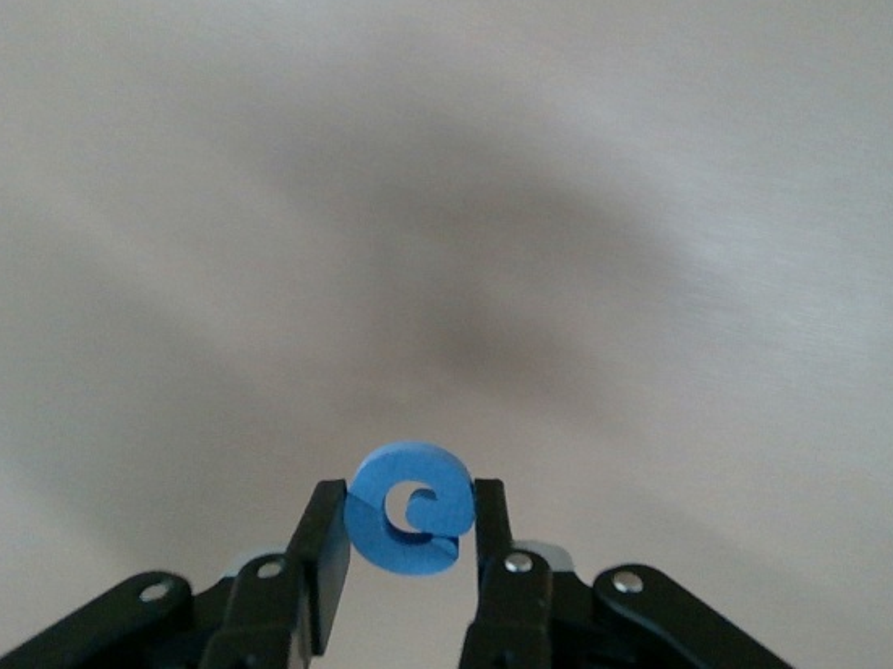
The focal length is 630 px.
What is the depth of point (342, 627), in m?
0.266
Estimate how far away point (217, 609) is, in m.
0.111
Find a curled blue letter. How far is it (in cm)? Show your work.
Position in the image: (441, 507)
Endpoints: (383, 567), (435, 447)
Size in the image = √((435 - 383)² + (567 - 447)²) = 131 px
Physical size ≈ 3.2 cm
Depth = focal length × physical size / size in the image = 630 × 3.2 / 131 = 15.4 cm
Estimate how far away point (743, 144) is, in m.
0.214
